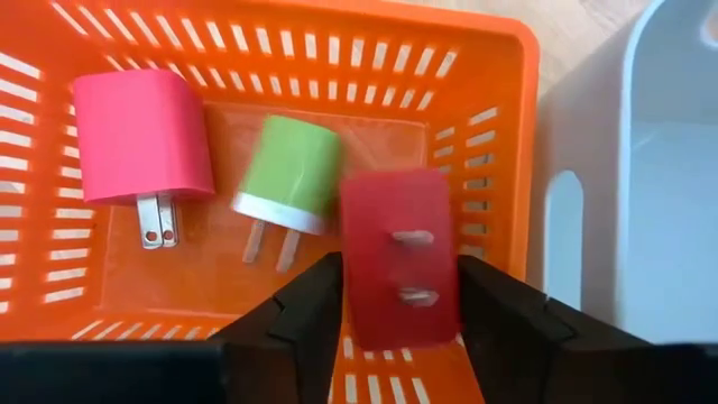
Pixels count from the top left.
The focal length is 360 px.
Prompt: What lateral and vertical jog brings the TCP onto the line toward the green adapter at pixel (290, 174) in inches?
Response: Shift it 1.3 inches left and 1.0 inches up.

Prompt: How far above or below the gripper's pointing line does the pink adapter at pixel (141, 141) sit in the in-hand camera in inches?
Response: The pink adapter at pixel (141, 141) is 1.4 inches up.

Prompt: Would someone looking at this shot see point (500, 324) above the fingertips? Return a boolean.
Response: False.

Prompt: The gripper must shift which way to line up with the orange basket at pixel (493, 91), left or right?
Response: I'm going with right.

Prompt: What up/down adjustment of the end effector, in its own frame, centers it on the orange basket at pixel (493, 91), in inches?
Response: For the arm to point straight at the orange basket at pixel (493, 91), its up/down shift in the gripper's frame is 1.9 inches up.

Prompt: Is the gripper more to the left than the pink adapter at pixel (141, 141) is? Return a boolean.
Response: false

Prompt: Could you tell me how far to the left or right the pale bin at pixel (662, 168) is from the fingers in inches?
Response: I'd say 4.9 inches right.

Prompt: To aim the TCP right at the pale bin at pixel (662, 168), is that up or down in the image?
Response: Looks like up.

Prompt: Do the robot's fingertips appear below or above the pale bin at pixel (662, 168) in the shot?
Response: In the shot, the robot's fingertips are below the pale bin at pixel (662, 168).

